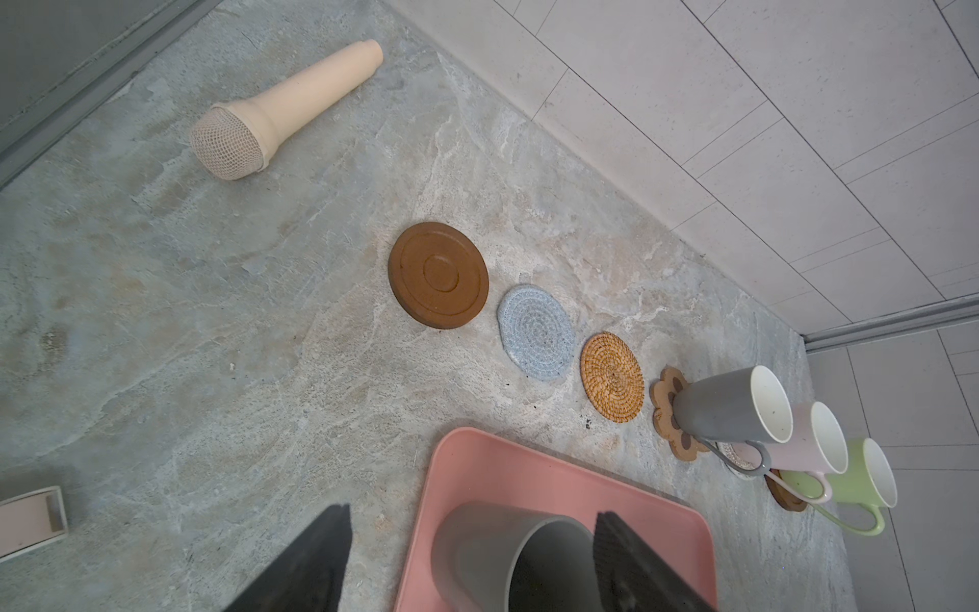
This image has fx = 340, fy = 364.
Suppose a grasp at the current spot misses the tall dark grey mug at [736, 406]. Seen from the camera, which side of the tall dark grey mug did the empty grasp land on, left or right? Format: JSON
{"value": "left"}

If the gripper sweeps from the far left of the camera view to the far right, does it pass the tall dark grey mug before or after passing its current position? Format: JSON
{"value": "after"}

